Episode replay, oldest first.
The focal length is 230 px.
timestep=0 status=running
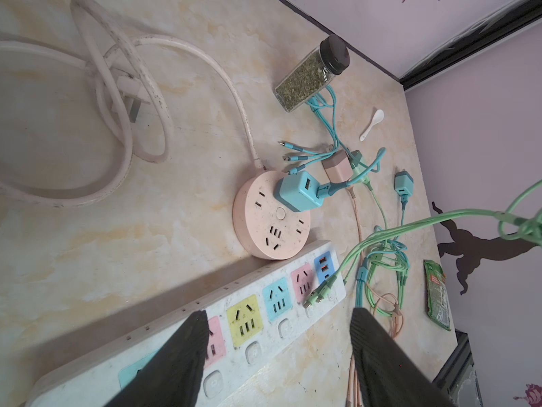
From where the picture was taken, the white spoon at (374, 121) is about 51.6 centimeters away.
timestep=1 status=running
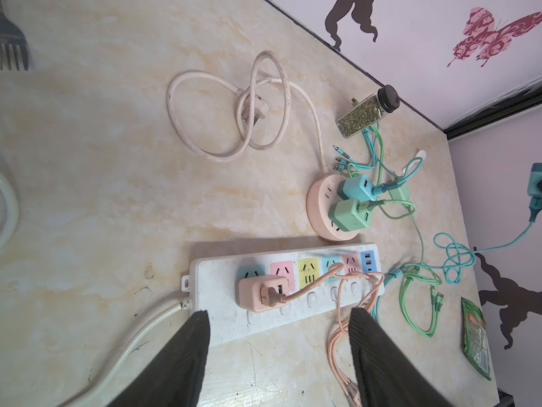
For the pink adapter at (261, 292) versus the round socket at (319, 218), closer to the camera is the pink adapter.
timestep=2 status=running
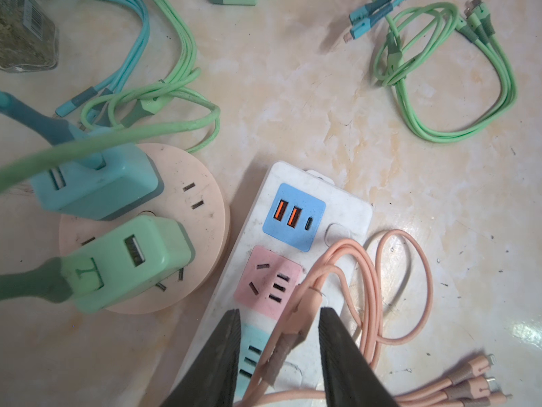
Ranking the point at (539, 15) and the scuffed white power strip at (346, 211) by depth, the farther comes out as the point at (539, 15).
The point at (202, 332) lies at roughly 13.8 centimeters from the camera.
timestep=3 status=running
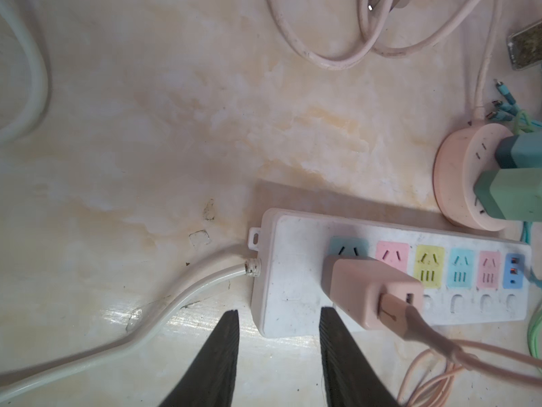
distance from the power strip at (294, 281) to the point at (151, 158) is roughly 12.2 centimeters
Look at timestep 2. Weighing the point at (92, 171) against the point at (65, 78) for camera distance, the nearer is the point at (92, 171).
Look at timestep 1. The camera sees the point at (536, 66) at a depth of 56.5 centimeters.
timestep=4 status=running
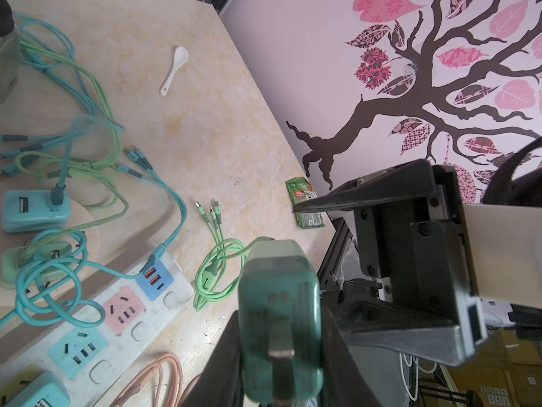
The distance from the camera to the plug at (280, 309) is 7.3 centimeters.
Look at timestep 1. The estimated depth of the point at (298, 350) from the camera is 30.6 centimeters.
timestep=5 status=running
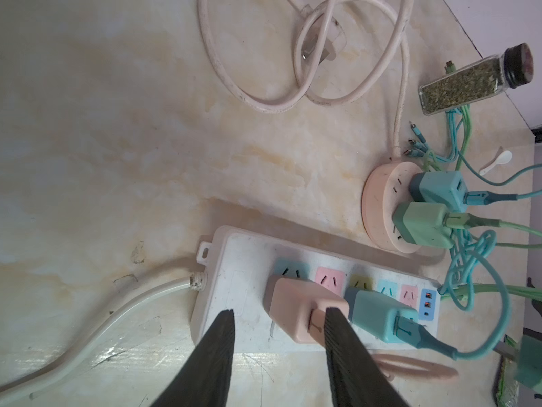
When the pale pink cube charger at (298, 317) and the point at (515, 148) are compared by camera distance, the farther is the point at (515, 148).
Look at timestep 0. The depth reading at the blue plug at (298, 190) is 24.0 centimeters.
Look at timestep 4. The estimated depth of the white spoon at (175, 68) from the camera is 43.9 centimeters.
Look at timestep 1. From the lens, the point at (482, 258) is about 67.7 centimeters away.
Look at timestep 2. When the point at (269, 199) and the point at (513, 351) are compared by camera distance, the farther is the point at (513, 351).
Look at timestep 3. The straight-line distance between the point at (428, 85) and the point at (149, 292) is 30.1 centimeters.
